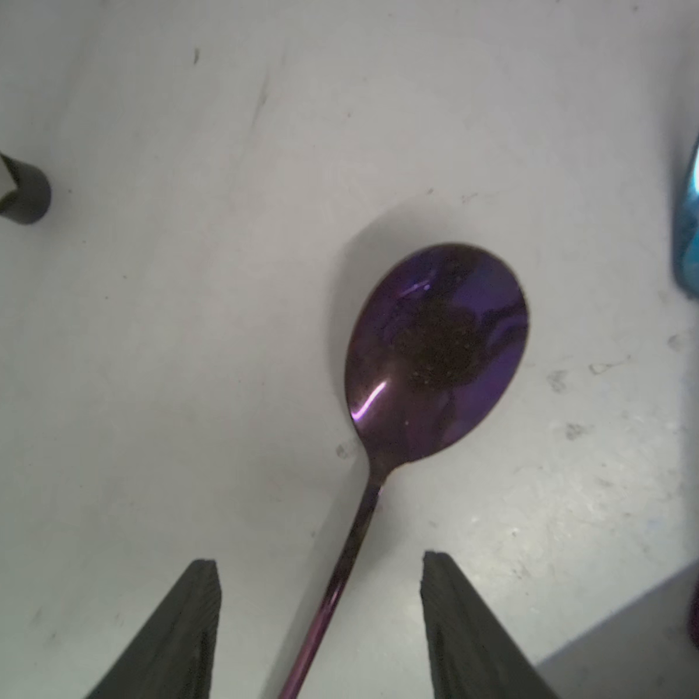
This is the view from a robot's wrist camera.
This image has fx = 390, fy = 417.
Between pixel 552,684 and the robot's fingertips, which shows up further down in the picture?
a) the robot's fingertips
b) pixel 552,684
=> b) pixel 552,684
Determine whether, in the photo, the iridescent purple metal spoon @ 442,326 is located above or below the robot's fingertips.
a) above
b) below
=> a) above
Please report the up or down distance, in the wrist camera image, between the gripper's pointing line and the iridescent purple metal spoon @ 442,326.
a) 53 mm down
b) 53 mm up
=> b) 53 mm up
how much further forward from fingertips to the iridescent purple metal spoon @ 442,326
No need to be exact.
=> 16 mm
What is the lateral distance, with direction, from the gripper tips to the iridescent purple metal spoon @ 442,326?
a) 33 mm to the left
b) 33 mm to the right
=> b) 33 mm to the right
